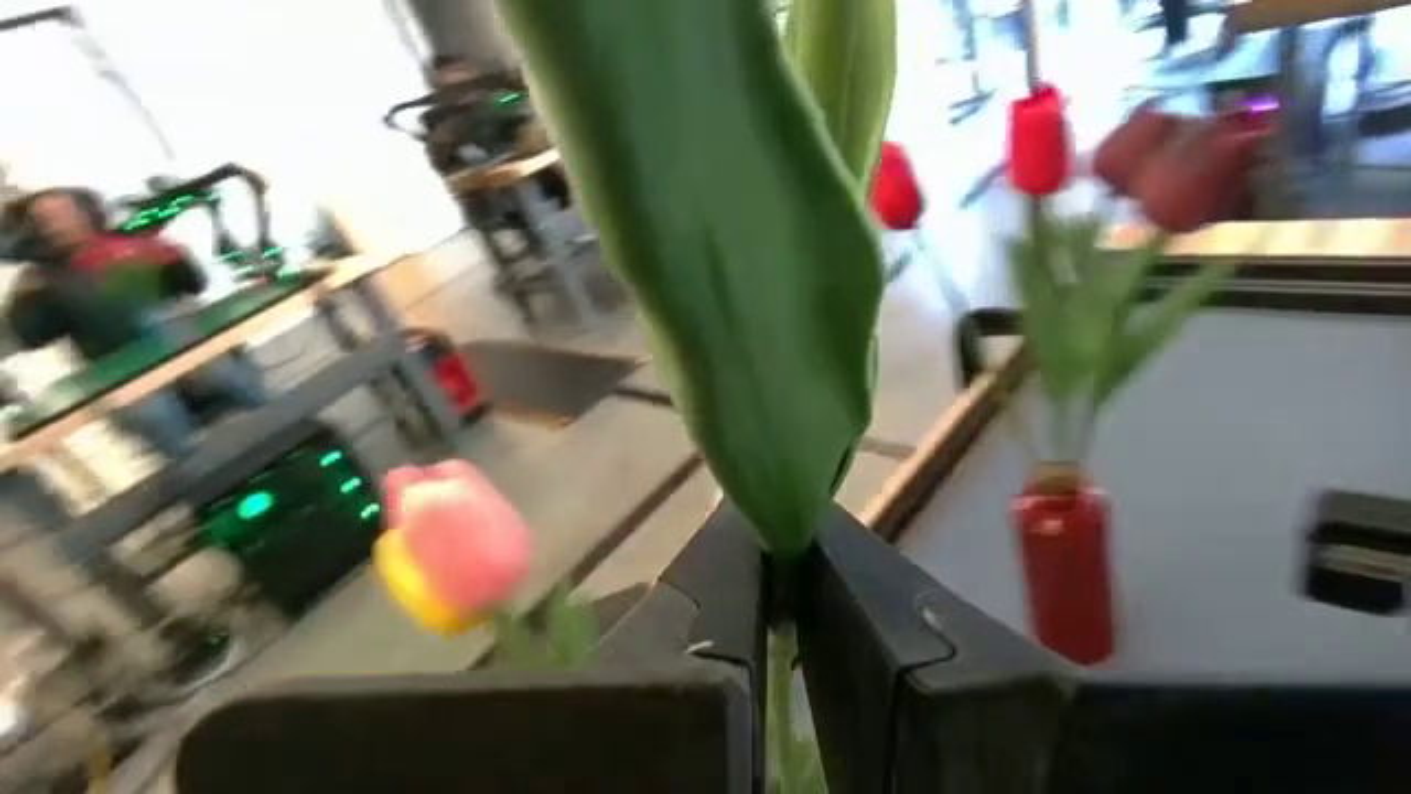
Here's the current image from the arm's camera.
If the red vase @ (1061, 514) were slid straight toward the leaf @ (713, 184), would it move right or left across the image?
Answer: left
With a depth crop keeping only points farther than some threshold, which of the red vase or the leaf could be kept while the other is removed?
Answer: the red vase
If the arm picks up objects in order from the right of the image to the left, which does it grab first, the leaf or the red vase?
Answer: the red vase
